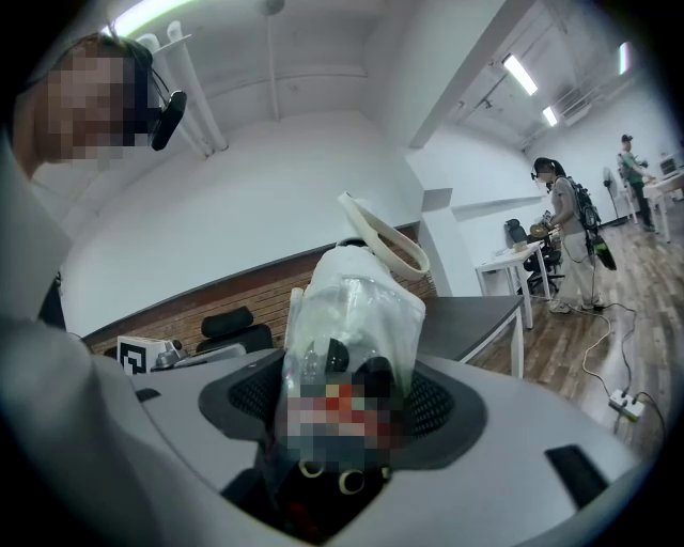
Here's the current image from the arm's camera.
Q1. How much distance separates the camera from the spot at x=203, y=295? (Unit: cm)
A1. It's about 116.4 centimeters away.

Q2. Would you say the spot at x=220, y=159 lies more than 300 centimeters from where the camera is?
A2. No.

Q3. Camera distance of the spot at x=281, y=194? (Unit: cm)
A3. About 127.2 centimeters from the camera.

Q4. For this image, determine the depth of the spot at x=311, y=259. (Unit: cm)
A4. Roughly 136.4 centimeters.

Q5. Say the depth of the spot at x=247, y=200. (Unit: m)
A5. I'd say 1.220 meters.

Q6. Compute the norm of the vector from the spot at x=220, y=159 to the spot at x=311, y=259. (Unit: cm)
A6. It's about 145.1 centimeters.

